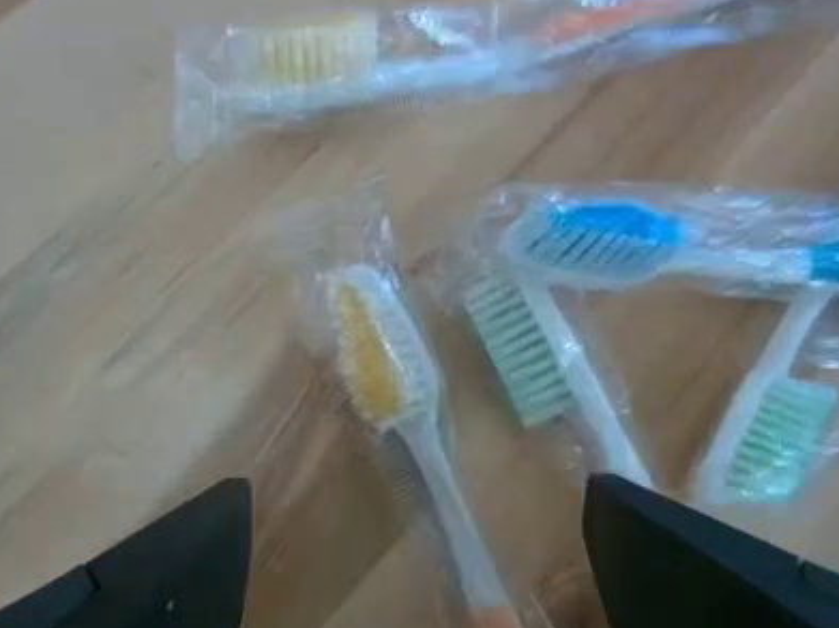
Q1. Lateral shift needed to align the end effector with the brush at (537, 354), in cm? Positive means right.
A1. 2.3

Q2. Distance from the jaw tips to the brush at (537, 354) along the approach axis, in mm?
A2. 28

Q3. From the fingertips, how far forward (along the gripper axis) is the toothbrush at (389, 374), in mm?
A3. 23

